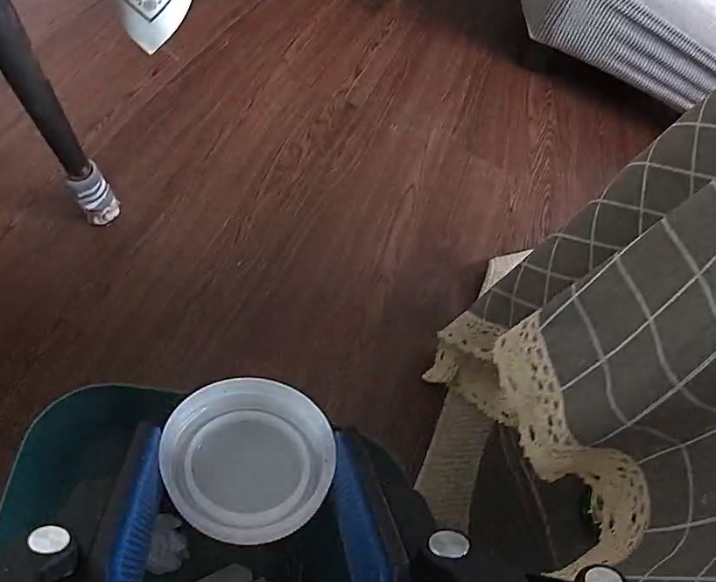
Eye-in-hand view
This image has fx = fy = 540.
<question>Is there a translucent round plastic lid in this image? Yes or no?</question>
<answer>Yes.</answer>
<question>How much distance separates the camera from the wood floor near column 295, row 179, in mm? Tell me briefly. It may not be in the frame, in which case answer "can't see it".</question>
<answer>Roughly 758 millimetres.</answer>
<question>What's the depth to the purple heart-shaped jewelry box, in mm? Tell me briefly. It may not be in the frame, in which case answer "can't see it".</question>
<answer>can't see it</answer>
